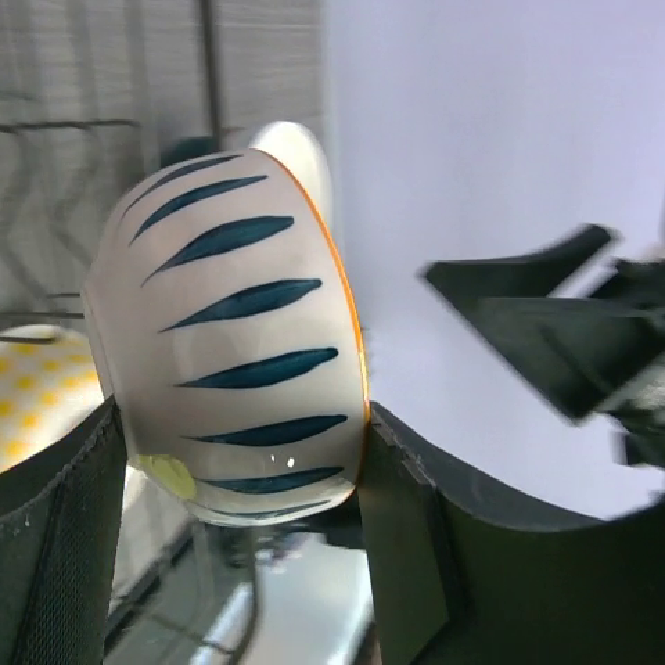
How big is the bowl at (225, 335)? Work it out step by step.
Real size ≈ 9.1 cm
Opposite edges: (177, 165), (277, 521)
Size in pixels = √((277 − 177)² + (521 − 165)²) = 370 px
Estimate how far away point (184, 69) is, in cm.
39.0
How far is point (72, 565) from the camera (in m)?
0.085
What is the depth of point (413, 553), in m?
0.085
